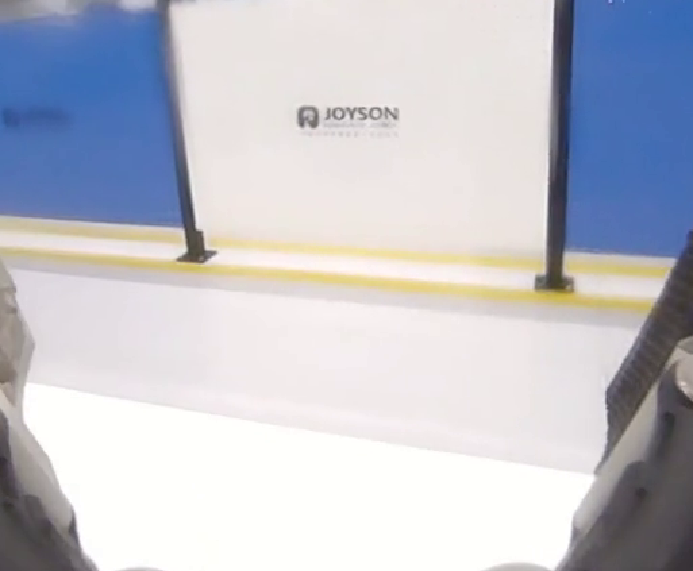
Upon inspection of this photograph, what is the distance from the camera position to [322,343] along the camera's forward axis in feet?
6.764

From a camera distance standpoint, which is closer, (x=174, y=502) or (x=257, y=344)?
(x=174, y=502)

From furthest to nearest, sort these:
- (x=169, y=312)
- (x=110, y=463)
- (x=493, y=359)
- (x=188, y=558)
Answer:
(x=169, y=312) → (x=493, y=359) → (x=110, y=463) → (x=188, y=558)

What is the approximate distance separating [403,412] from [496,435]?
0.799 feet

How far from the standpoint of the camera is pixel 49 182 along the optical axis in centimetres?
278.3

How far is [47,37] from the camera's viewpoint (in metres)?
2.482

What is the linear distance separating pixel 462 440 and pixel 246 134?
1457 millimetres

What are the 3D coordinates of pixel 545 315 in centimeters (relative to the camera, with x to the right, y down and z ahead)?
(62.4, 9.1, 207.2)

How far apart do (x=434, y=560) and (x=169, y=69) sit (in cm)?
234.0

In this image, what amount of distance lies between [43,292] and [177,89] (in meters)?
0.953

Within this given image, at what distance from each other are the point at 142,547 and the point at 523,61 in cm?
191.6

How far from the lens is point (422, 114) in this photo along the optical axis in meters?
2.219

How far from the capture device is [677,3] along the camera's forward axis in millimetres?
1827

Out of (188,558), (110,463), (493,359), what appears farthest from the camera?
(493,359)

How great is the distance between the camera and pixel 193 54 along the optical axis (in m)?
2.403

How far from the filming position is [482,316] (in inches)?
82.28

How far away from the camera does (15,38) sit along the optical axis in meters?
2.501

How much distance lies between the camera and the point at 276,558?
20.29 inches

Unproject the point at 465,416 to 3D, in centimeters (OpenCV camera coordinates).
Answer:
(29.7, 32.4, 168.4)

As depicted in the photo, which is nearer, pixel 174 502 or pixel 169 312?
pixel 174 502

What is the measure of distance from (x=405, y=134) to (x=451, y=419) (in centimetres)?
105.3

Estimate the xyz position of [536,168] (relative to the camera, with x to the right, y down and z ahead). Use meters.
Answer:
(0.645, -0.399, 2.169)
